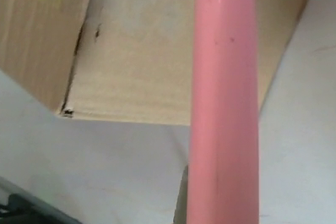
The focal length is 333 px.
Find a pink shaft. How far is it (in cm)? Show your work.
Position in the image: (224, 114)
Edge pixels: (191, 122), (257, 122)
Apparent size = 257 − 191 = 66 px
Actual size ≈ 1.3 cm
Distance from the camera = focal length × actual size / apparent size = 333 × 1.3 / 66 = 6.6 cm
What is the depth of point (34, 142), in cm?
50.4
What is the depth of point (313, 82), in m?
0.244
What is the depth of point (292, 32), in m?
0.254
